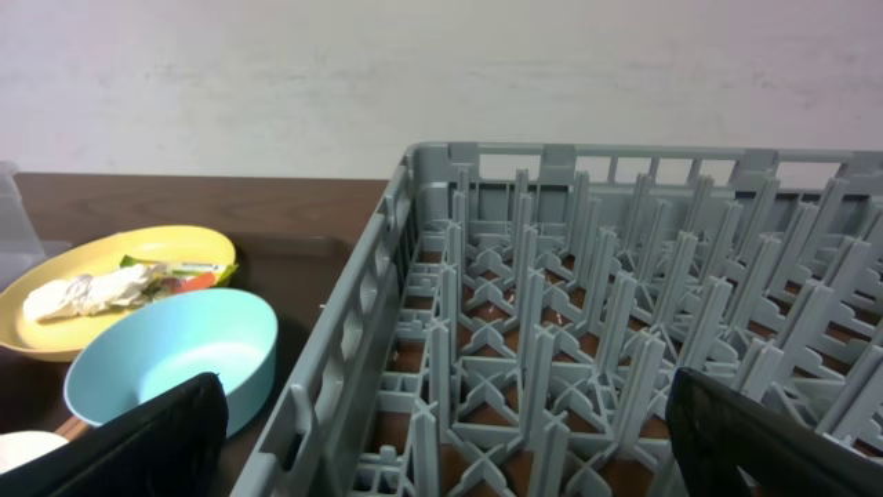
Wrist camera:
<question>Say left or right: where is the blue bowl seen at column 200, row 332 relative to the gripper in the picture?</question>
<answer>left</answer>
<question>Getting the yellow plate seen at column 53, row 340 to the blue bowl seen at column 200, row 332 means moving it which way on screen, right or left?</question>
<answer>right</answer>
